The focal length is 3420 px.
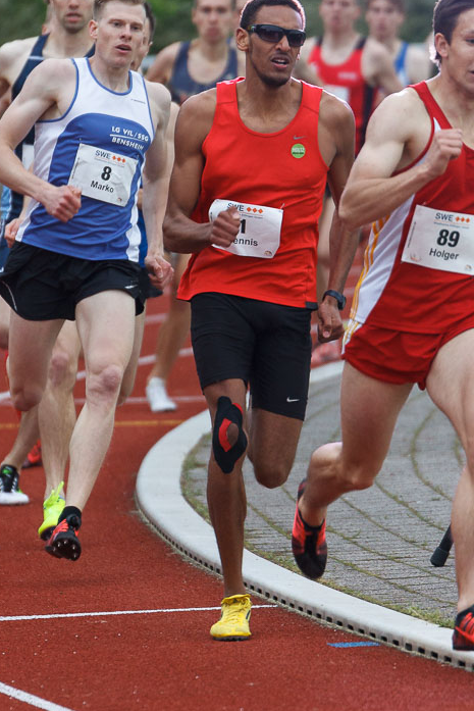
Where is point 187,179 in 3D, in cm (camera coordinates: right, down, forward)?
(-17, -60, 1167)

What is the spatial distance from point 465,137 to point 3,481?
17.6ft

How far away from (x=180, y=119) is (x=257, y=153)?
0.31 meters

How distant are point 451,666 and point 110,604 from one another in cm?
214

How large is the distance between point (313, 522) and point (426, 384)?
1.26 metres

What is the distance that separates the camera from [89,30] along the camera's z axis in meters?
14.1

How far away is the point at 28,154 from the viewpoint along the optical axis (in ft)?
49.5

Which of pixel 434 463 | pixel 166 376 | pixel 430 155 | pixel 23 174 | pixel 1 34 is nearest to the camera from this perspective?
pixel 430 155

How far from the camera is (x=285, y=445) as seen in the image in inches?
467

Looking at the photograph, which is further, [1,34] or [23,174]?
[1,34]

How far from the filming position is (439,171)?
33.2ft

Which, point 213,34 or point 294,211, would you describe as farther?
point 213,34

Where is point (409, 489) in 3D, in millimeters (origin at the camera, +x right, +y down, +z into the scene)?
(782, 606, 15527)

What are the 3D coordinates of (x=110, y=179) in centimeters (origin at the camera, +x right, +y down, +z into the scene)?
(-50, -70, 1350)

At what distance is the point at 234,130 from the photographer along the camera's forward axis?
11.6m

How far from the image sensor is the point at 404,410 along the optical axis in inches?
771

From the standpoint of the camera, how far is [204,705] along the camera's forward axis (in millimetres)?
9652

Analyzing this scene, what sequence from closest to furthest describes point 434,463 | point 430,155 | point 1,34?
1. point 430,155
2. point 434,463
3. point 1,34

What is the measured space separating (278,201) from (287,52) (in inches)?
20.0

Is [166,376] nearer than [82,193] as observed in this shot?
No

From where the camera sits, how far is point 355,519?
14.5m

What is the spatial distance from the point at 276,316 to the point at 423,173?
1522 mm

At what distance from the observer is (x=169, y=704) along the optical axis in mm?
9675
